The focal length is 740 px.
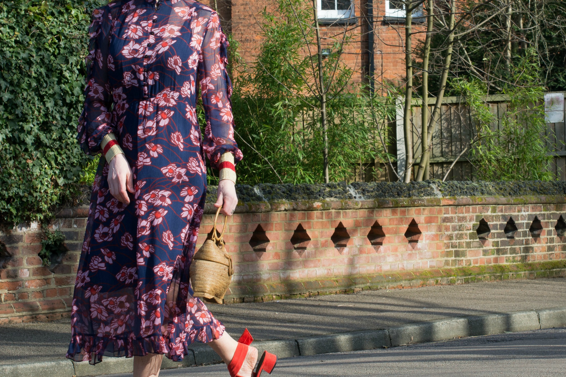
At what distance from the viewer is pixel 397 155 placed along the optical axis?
520 inches

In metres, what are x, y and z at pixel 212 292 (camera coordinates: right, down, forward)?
(-0.39, 0.57, 4.09)

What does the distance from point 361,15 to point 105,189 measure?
1307 cm

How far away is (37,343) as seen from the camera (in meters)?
6.57

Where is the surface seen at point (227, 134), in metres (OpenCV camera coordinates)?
(-0.25, -0.25, 3.41)

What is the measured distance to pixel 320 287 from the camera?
9.45 meters

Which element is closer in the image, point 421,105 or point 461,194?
point 461,194

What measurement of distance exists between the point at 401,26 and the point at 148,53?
41.9 feet

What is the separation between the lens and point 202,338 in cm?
332

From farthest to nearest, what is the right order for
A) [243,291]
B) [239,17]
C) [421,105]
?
[239,17] → [421,105] → [243,291]

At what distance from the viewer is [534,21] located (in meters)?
14.0

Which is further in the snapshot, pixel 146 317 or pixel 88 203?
pixel 88 203

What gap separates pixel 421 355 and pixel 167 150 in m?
3.70

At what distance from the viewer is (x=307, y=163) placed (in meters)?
11.7

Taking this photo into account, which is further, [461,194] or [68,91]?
[461,194]

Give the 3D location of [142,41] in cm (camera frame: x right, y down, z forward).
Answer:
(-61, -64, 326)

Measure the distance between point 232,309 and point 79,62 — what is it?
315cm

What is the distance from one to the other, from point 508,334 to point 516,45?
40.4 ft

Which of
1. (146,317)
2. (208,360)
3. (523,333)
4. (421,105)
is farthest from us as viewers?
(421,105)

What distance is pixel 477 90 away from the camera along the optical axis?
42.4ft

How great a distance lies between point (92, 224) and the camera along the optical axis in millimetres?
3292

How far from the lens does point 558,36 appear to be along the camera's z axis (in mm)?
20530

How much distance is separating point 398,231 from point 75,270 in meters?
4.45
